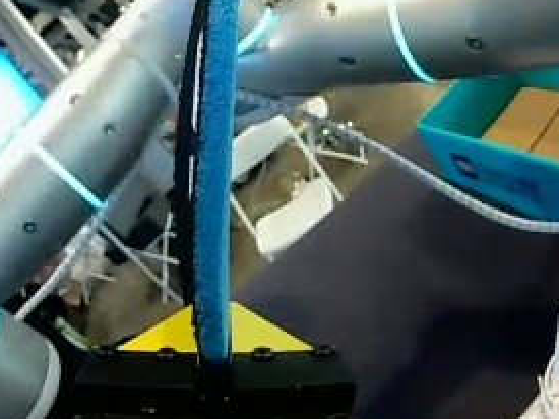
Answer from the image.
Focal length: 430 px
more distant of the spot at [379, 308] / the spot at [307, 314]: the spot at [307, 314]
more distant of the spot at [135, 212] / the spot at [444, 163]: the spot at [135, 212]
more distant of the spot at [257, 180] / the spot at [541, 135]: the spot at [257, 180]
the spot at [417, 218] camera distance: 81.0 centimetres
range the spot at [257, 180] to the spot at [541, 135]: 296.3 centimetres
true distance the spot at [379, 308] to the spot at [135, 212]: 239.5 centimetres
